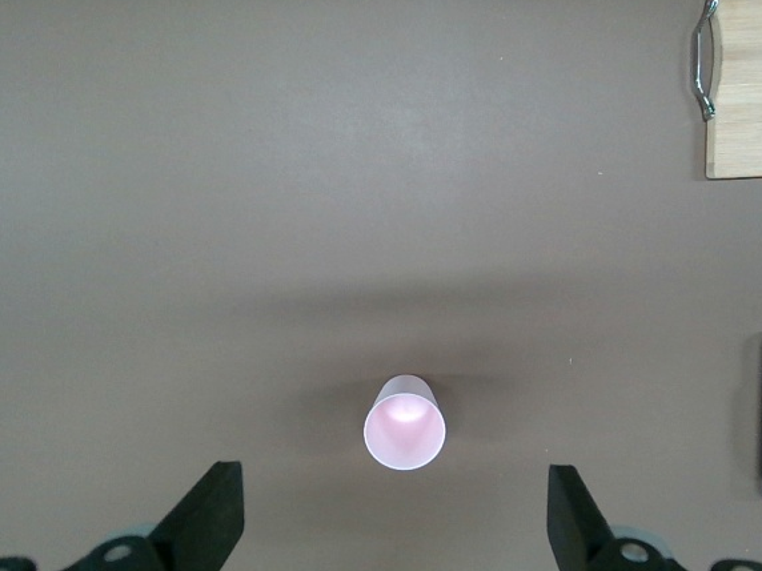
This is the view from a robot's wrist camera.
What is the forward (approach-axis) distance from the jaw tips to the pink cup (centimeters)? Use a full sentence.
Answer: The forward distance from the fingertips along the gripper's pointing direction to the pink cup is 37 cm.
